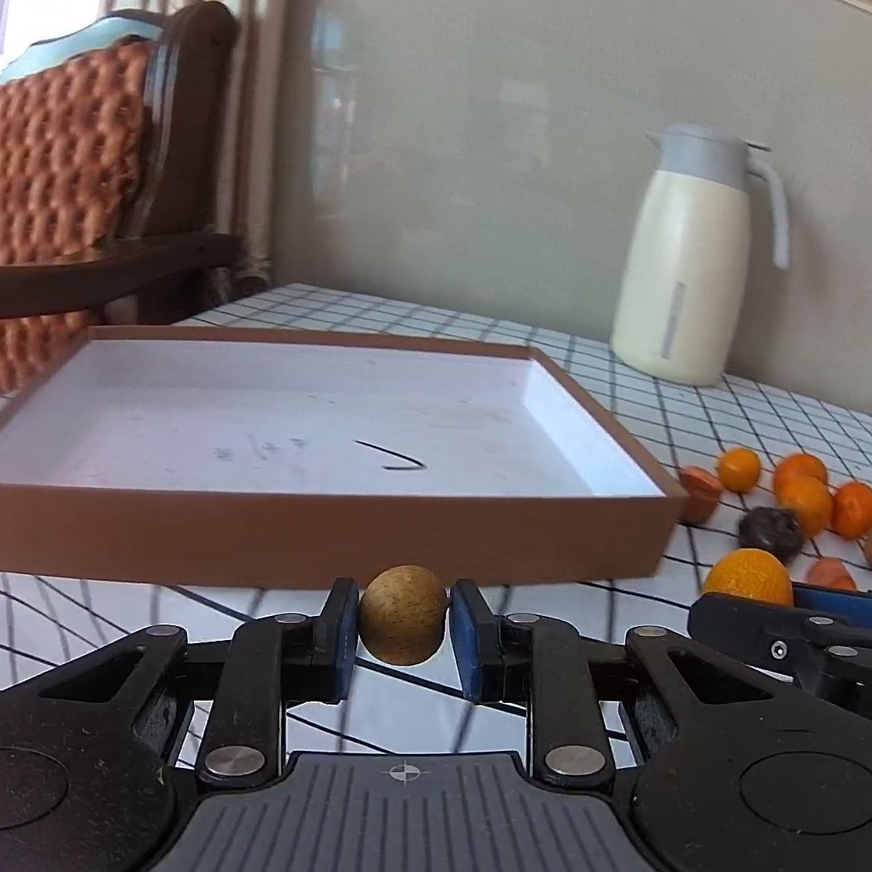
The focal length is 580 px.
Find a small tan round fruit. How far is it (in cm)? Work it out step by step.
Location: (403, 605)
Edge pixels: (395, 665), (408, 566)
Apparent size = √((408 - 395)² + (665 - 566)²) = 100 px
Actual size ≈ 2.3 cm
Depth = focal length × actual size / apparent size = 580 × 2.3 / 100 = 13.3 cm
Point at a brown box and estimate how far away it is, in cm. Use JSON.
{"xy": [166, 455], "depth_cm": 30.8}
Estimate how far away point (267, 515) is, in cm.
21.1
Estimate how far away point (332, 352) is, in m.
0.397
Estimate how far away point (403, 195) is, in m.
0.700
